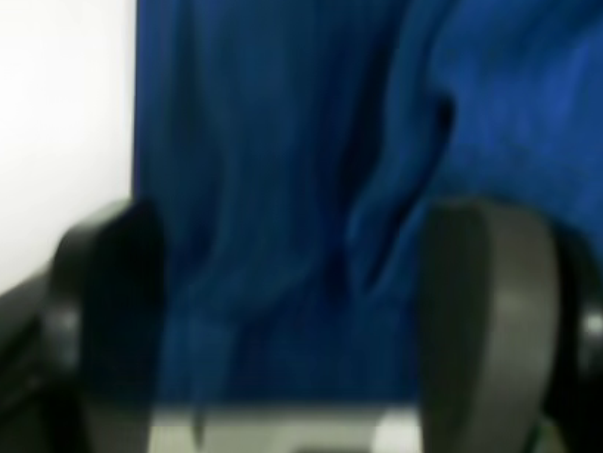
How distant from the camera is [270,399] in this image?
12.9 centimetres

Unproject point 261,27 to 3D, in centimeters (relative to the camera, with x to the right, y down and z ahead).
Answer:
(-0.6, -3.2, 13.5)

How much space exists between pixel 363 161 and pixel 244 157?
20mm

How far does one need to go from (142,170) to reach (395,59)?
47mm

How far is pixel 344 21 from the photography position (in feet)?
0.453

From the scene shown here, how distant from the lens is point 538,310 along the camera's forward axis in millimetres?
81

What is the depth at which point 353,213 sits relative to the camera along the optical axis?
5.28 inches

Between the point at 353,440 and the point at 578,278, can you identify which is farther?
the point at 353,440

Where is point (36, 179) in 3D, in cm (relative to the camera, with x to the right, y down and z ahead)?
(-4.1, -0.7, 12.6)

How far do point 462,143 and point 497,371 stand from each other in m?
0.065

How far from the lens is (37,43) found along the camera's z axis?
0.422 ft

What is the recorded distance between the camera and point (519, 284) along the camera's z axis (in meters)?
0.082

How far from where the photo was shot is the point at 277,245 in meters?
0.130

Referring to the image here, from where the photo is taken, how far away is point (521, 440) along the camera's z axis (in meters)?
0.082

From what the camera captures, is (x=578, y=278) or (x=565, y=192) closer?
(x=578, y=278)

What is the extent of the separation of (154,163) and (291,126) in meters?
0.023

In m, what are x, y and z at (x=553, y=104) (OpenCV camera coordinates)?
(0.044, -0.021, 0.143)

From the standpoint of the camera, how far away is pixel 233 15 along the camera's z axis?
0.442ft

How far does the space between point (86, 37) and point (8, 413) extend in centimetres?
7.0

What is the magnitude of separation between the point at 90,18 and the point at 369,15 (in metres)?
0.046
